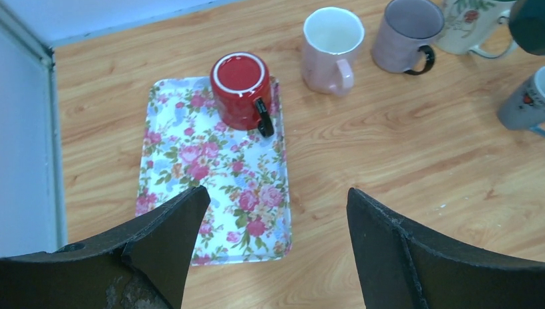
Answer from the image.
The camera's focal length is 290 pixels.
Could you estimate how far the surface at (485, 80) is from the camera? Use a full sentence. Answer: The range from the camera to the surface at (485, 80) is 0.490 m.
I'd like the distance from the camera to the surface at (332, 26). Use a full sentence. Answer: The z-distance from the camera to the surface at (332, 26) is 0.418 m.
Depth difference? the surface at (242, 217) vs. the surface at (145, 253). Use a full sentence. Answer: Measured from the camera, the surface at (242, 217) sits behind the surface at (145, 253) by 0.321 m.
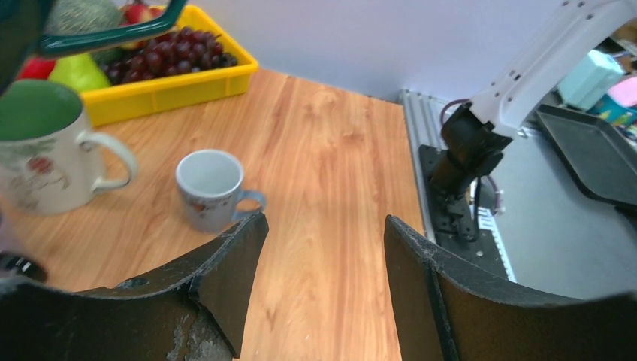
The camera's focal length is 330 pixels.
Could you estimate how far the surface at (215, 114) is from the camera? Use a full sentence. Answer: The range from the camera to the surface at (215, 114) is 0.547 m.
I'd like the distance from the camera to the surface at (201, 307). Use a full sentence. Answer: The z-distance from the camera to the surface at (201, 307) is 0.078 m.
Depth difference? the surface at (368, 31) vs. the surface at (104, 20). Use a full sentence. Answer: Measured from the camera, the surface at (368, 31) sits behind the surface at (104, 20) by 0.213 m.
